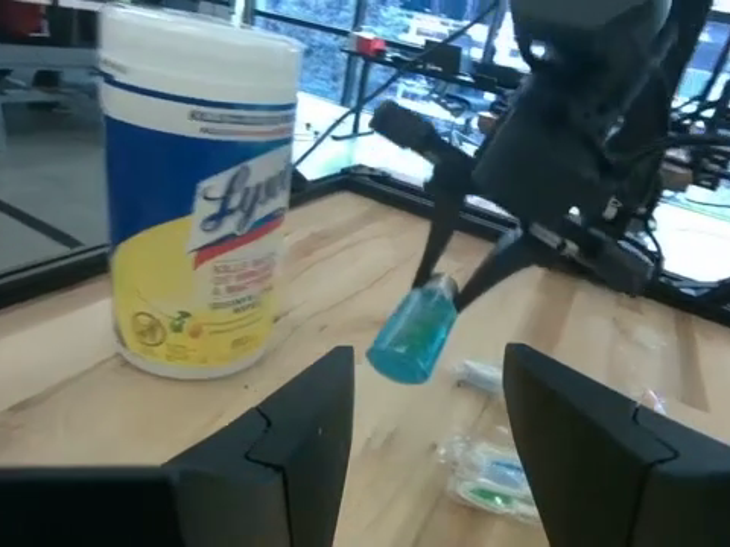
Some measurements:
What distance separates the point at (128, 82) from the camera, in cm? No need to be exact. About 25 centimetres.
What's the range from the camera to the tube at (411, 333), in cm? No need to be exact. About 27 centimetres.
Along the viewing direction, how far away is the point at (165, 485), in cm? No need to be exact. About 4 centimetres.
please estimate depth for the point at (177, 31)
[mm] About 238 millimetres.
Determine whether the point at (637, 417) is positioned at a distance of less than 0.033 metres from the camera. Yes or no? No.
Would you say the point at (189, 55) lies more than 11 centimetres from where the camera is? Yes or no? Yes.
